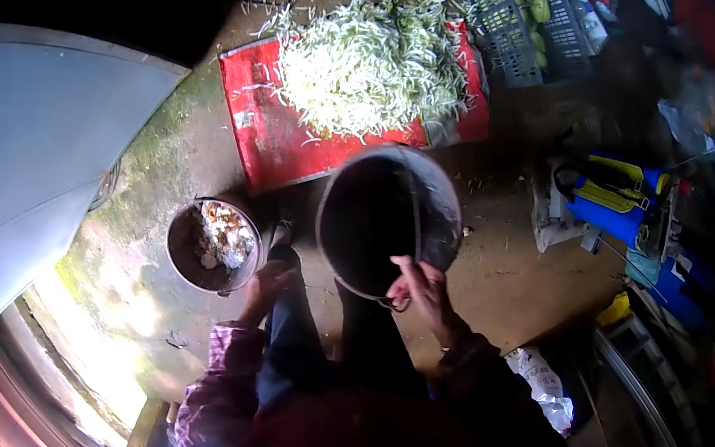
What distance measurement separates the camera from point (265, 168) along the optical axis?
3.070 ft

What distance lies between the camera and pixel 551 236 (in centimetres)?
116.2

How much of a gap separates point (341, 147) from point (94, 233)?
3.664 ft

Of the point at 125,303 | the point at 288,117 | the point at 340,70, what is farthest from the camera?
the point at 125,303

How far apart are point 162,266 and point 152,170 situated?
1.335 feet

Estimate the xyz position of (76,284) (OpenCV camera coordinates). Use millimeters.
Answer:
(-1398, 271, 909)

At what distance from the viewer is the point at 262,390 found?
0.47 metres

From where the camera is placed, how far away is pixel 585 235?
1140mm

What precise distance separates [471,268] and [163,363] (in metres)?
1.62

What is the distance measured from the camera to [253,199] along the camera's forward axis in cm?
96.5

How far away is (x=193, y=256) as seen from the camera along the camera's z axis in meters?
0.89

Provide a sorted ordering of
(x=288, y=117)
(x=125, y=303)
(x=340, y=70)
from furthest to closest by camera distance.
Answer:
(x=125, y=303) → (x=288, y=117) → (x=340, y=70)

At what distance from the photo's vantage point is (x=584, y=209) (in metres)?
0.95

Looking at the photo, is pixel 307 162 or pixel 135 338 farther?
pixel 135 338

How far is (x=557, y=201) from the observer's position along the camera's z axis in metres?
1.06

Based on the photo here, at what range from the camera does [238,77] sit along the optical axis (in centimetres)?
82.7

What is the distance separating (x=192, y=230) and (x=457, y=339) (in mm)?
885

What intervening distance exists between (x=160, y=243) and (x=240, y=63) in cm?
76.0

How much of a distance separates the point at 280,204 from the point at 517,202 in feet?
3.23

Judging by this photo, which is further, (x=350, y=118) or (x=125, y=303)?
(x=125, y=303)

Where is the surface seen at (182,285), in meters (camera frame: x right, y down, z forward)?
(-0.753, 0.258, 1.068)

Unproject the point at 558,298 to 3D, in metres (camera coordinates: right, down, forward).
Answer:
(1.143, 0.394, 1.310)

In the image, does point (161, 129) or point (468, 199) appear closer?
point (161, 129)
